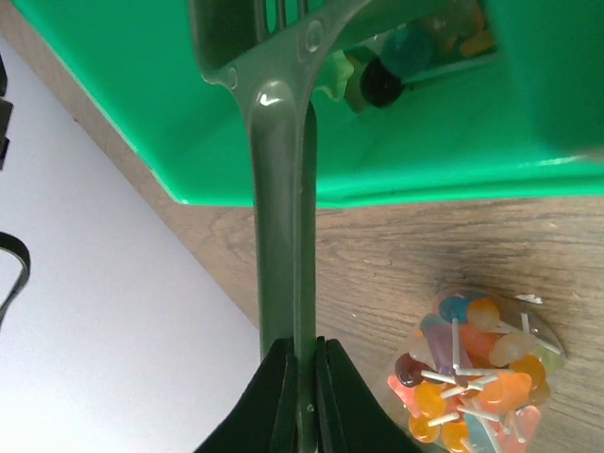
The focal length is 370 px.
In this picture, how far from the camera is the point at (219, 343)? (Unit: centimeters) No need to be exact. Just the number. 70
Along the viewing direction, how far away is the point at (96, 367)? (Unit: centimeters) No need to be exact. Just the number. 59
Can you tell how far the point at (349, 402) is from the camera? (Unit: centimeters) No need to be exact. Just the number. 6
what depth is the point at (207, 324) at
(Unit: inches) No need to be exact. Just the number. 27
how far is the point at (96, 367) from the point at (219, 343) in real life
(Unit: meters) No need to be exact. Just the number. 0.21
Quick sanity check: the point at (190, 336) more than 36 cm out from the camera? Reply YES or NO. YES
